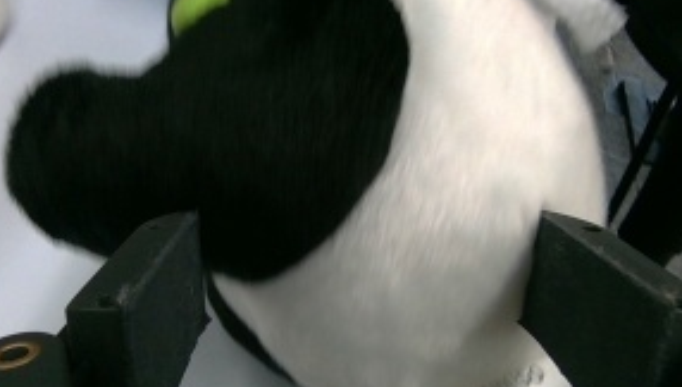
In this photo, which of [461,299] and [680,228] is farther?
[680,228]

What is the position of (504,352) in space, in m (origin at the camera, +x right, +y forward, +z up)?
(0.039, 0.124, -0.038)

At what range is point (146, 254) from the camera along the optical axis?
7.7 centimetres

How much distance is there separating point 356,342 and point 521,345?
0.04 meters

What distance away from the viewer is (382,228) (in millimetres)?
112

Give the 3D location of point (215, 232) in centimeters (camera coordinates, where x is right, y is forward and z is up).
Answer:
(-2.7, 11.2, -0.9)

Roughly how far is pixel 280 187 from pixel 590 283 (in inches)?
2.36

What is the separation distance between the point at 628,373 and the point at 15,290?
21.6 centimetres

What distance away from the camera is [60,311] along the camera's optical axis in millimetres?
200

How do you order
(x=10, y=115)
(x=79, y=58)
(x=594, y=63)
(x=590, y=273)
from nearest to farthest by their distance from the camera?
(x=590, y=273), (x=10, y=115), (x=79, y=58), (x=594, y=63)

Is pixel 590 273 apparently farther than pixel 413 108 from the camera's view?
No

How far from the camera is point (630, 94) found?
4.530 ft

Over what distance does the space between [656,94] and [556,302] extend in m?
1.55

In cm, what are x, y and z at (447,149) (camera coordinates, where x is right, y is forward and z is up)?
(2.3, 11.6, 1.0)

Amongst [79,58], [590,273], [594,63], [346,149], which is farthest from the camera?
[594,63]

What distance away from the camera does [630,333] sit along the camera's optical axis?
0.07 metres

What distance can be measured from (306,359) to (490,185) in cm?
5.9

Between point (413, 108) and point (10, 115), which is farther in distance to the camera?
point (10, 115)

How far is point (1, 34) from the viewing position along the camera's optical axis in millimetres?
287

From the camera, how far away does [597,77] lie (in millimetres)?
1434

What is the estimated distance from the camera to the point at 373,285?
0.373 ft

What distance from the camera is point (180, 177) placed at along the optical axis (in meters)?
0.11
